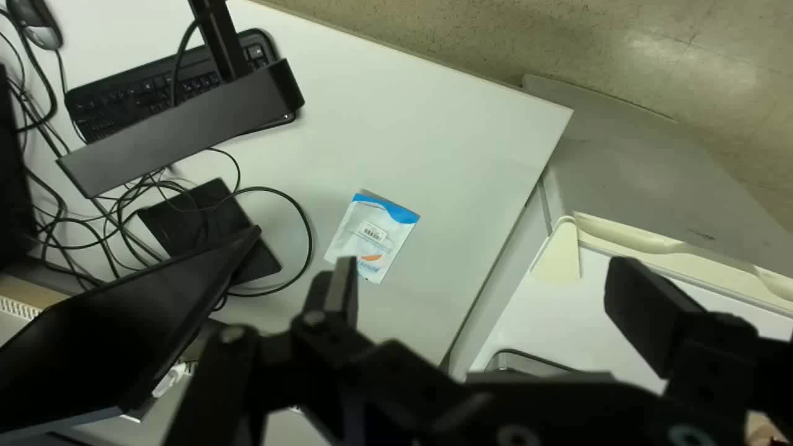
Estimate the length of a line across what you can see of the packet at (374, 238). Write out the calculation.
Actual size ≈ 13.5 cm
Edge pixels: (341, 221), (399, 251)
Size in pixels = √((399 − 341)² + (251 − 221)²) = 65 px
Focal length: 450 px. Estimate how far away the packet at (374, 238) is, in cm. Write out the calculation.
Distance = focal length × actual size ÷ size in pixels = 450 × 13.5 ÷ 65 = 93.5 cm
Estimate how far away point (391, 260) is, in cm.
95.7
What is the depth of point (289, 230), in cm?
96.5
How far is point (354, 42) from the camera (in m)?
0.734
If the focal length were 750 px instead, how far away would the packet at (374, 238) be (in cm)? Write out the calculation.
Distance = focal length × actual size ÷ size in pixels = 750 × 13.5 ÷ 65 = 155.8 cm
